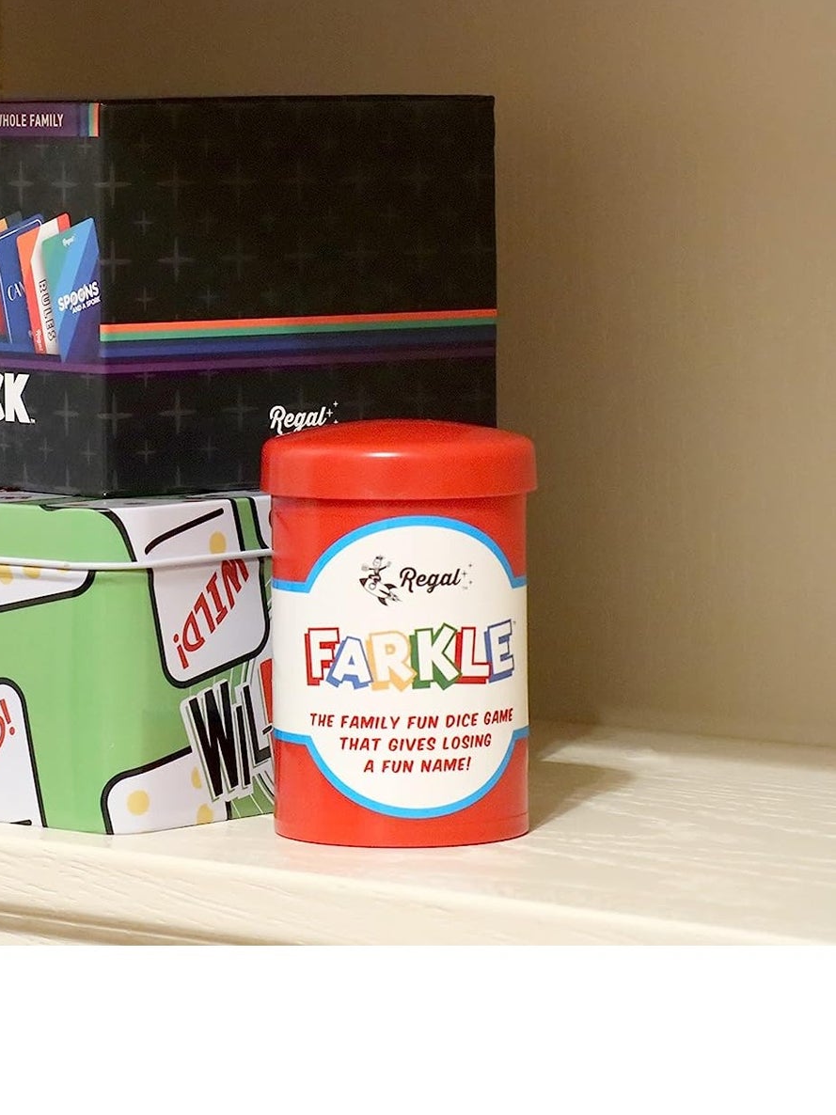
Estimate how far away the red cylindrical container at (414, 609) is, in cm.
93.7
